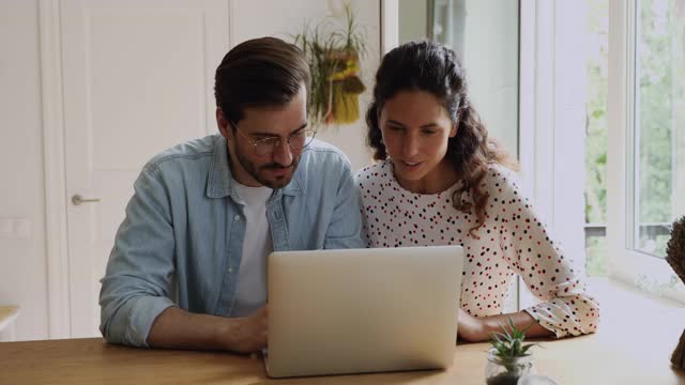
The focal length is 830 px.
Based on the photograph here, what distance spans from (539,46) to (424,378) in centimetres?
205

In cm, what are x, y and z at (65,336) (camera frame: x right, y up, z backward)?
(-131, -68, -390)

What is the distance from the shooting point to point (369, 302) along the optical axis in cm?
139

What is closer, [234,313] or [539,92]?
[234,313]

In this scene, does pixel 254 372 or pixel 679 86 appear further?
pixel 679 86

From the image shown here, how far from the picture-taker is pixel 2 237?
12.7ft

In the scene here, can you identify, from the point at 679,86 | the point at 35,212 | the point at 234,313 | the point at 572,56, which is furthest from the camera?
the point at 35,212

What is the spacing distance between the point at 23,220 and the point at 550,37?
2.50 meters

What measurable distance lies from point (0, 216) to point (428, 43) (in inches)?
107

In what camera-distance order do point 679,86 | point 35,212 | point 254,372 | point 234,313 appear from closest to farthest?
1. point 254,372
2. point 234,313
3. point 679,86
4. point 35,212

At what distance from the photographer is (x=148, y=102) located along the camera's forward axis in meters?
3.97

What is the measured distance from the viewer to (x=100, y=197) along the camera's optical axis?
394 cm

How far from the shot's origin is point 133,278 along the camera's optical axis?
1.69 meters

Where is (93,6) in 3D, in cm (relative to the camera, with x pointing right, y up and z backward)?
(-118, 88, -390)

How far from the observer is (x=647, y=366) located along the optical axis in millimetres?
1512

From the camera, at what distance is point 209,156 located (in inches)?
73.2

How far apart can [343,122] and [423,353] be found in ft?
8.68

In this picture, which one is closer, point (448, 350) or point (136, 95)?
point (448, 350)

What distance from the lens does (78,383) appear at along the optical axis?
1.41 m

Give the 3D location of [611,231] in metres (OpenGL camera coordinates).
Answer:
(0.90, -0.13, -2.76)

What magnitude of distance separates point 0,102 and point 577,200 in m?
2.62

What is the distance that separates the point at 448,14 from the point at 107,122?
5.56 ft

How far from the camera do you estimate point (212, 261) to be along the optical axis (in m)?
1.83
